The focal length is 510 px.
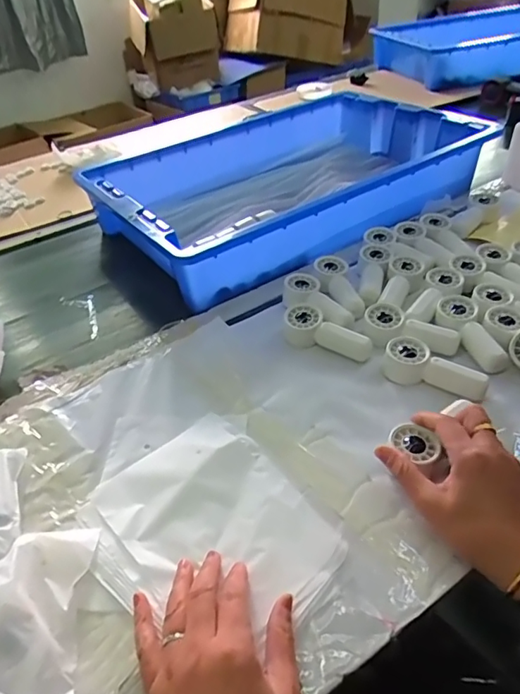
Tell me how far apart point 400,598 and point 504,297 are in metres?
0.393

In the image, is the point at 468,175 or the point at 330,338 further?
the point at 468,175

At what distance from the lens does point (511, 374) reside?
56.5cm

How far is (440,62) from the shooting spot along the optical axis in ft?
4.599

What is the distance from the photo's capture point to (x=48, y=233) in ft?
3.175

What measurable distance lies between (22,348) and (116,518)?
355 millimetres

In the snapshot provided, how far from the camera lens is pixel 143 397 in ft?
1.916

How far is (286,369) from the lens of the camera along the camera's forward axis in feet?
1.976

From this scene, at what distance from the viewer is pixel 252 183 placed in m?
1.042

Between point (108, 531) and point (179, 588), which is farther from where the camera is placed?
point (108, 531)

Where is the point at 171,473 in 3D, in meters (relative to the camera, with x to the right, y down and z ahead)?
(-0.084, 0.120, 0.487)

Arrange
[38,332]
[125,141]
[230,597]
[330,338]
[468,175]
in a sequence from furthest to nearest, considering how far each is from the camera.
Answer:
[125,141]
[468,175]
[38,332]
[330,338]
[230,597]

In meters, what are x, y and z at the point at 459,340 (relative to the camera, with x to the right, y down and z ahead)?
(0.230, -0.008, 0.594)

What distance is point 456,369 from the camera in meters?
0.550

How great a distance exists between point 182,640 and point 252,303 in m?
0.440

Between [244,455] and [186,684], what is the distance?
21.0 centimetres

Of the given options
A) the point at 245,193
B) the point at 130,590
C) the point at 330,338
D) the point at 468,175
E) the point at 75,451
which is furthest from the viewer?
the point at 245,193

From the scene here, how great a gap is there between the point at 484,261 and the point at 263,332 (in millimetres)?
312

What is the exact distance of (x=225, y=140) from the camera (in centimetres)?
103.4

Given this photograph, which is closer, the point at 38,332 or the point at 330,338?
the point at 330,338

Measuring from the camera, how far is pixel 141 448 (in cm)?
52.6

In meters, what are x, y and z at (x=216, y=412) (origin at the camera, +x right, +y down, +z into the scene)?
(-0.046, 0.071, 0.551)

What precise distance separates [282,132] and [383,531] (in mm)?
928
